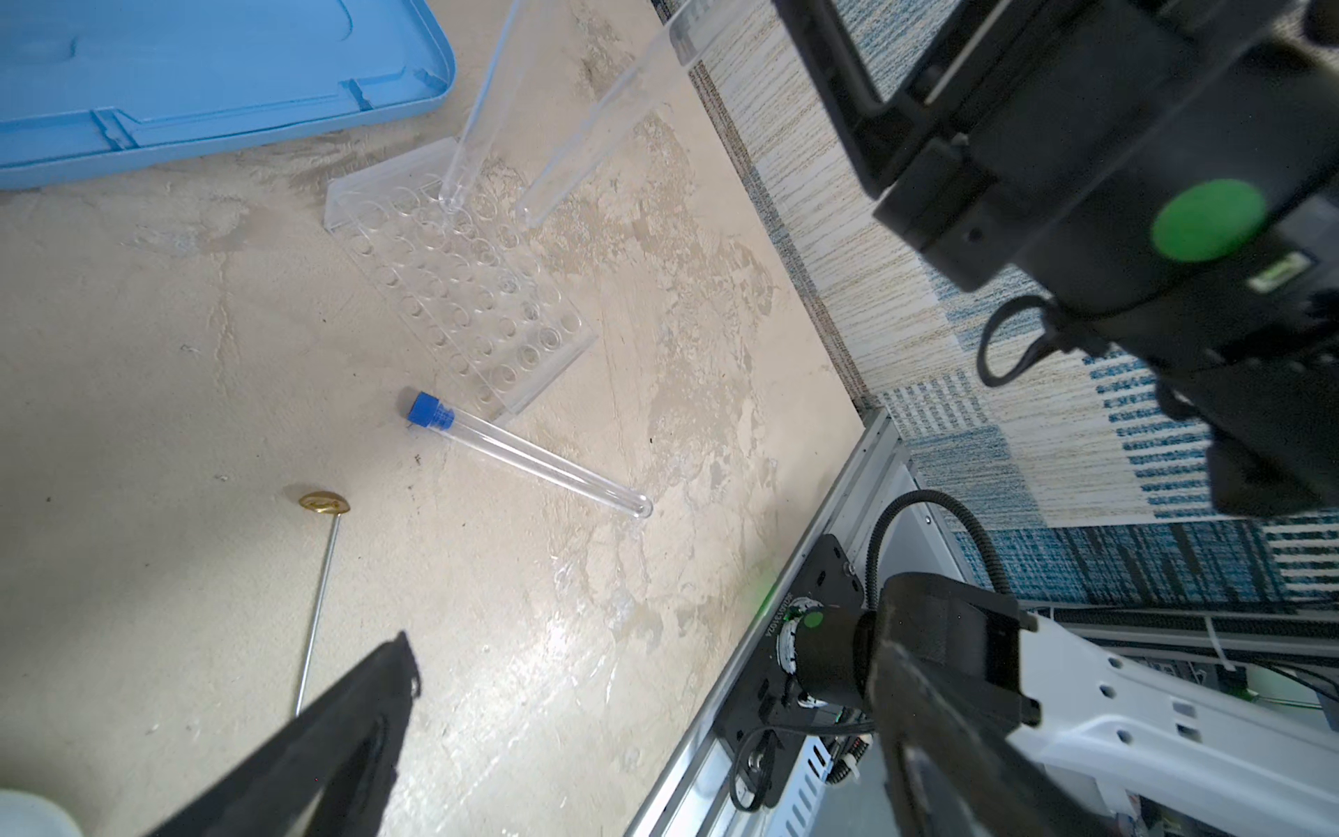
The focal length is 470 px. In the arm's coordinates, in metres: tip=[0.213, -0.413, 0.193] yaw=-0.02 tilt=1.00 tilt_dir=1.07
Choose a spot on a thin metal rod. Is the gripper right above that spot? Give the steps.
Thin metal rod: at (337, 515)
Spot straight below the gripper: (422, 634)
Error right in the picture: about -0.045 m
Error up in the picture: about 0.049 m
Picture right, in the arm's axes = (cos(yaw), sin(yaw)) = (cos(-0.02), sin(-0.02)) = (1.000, -0.020)
Picture up, in the arm's axes = (-sin(yaw), cos(yaw)) = (0.020, 1.000)
Move = error right * picture right + error up * picture up = -0.045 * (1.000, -0.020) + 0.049 * (0.020, 1.000) = (-0.044, 0.050) m
Goal = tip + move = (0.213, -0.413) + (-0.044, 0.050) = (0.169, -0.363) m
Distance to move = sqrt((-0.044)^2 + 0.050^2) = 0.067 m
Lined up (within 0.02 m)? 0.067 >= 0.02, so no
